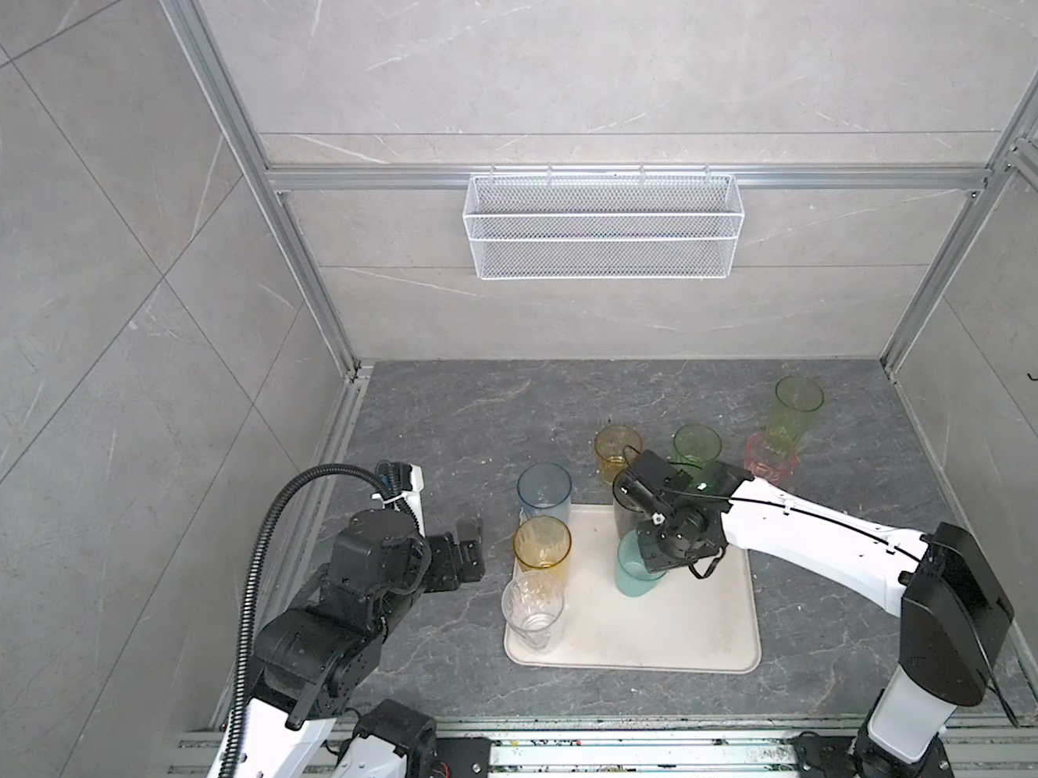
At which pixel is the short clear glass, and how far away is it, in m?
(532, 614), 0.878 m
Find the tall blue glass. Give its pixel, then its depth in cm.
(545, 482), 87.4 cm
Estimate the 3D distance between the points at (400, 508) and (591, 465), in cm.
52.6
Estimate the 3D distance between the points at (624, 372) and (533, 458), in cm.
28.7
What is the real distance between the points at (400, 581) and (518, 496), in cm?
34.9
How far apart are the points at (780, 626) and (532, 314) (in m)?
0.739
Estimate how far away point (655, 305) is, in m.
1.156
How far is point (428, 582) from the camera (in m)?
0.596
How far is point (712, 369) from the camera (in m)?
1.226
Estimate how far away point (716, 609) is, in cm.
88.8
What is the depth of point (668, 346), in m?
1.245
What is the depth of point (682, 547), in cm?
69.8
